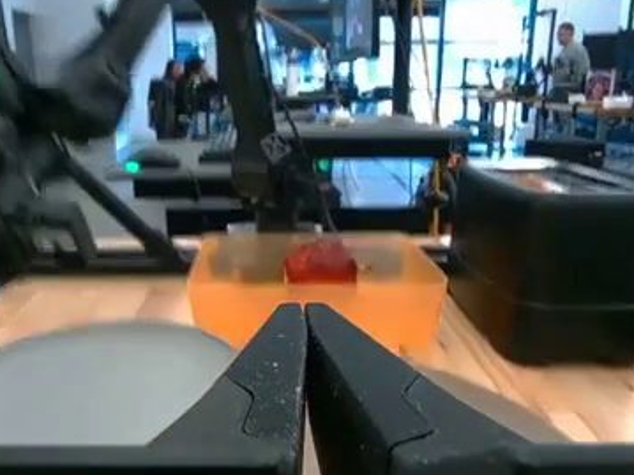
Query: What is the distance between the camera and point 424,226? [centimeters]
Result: The estimated depth of point 424,226 from the camera is 171.4 cm.
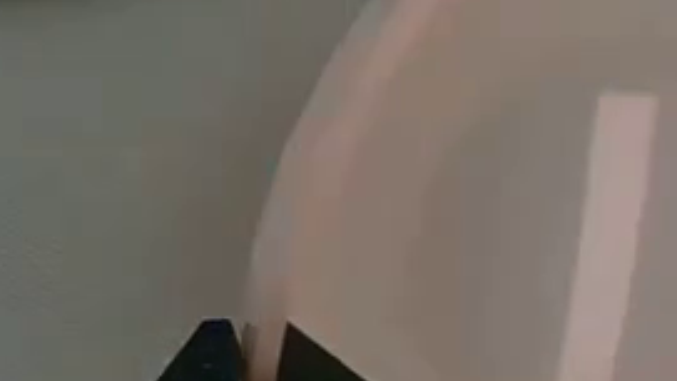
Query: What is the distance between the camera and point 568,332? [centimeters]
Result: The estimated depth of point 568,332 from the camera is 15.9 cm.
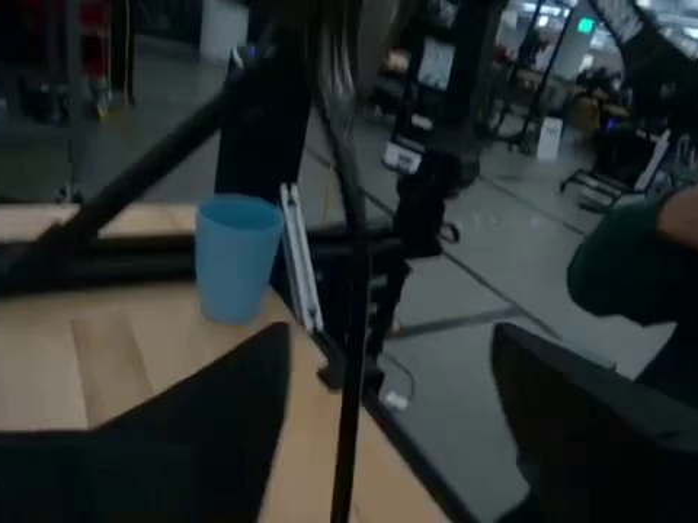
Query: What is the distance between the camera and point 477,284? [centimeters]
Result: The estimated depth of point 477,284 from the camera is 279.2 cm.
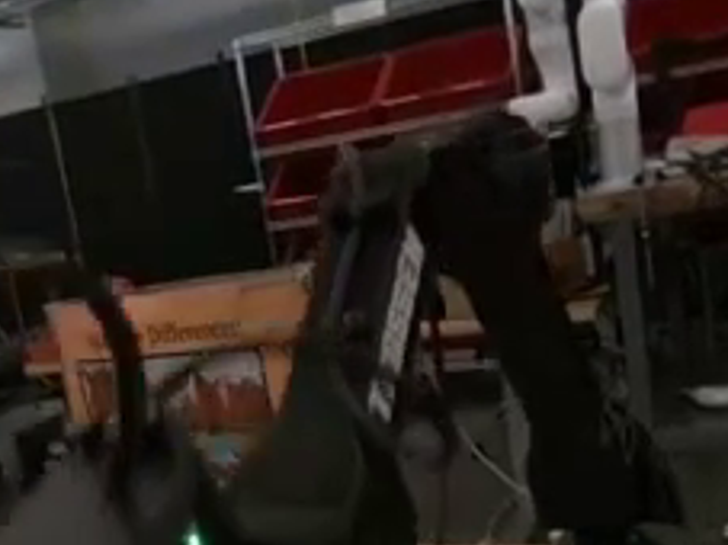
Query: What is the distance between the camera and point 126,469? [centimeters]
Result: The estimated depth of point 126,469 from the camera is 29.9 cm.
